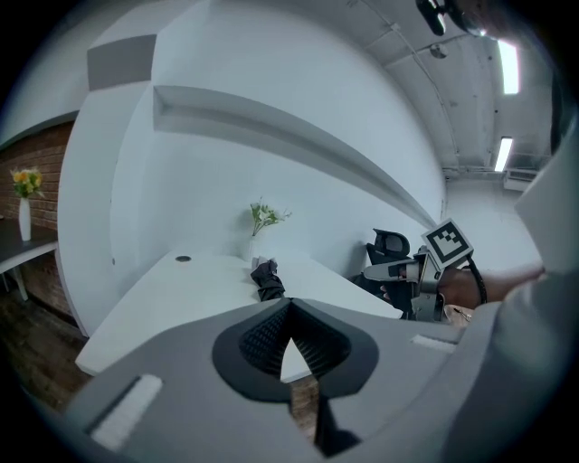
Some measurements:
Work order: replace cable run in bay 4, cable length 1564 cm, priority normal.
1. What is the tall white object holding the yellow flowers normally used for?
Holding cut flowers
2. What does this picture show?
A wide-angle view from a gripper shows a white table with a dark object and a vase of greenery on it, in a white-walled room with another gripper held at the right.
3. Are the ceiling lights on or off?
The ceiling lights are on.
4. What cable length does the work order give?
1564 cm
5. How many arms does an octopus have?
Eight
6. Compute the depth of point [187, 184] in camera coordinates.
0.517 m.
